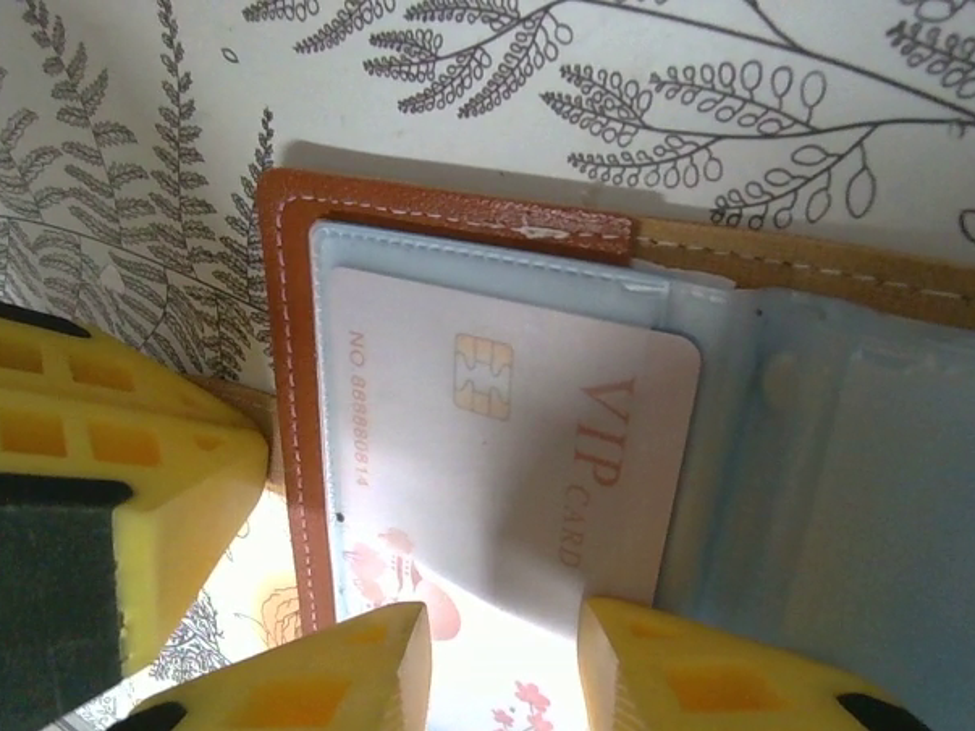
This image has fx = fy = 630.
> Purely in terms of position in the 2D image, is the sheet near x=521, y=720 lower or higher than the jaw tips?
lower
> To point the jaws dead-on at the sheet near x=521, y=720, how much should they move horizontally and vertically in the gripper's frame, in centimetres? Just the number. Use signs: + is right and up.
[0.2, -2.9]
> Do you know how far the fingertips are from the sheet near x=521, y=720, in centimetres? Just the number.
3.0
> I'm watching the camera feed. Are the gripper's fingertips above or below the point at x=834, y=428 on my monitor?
below
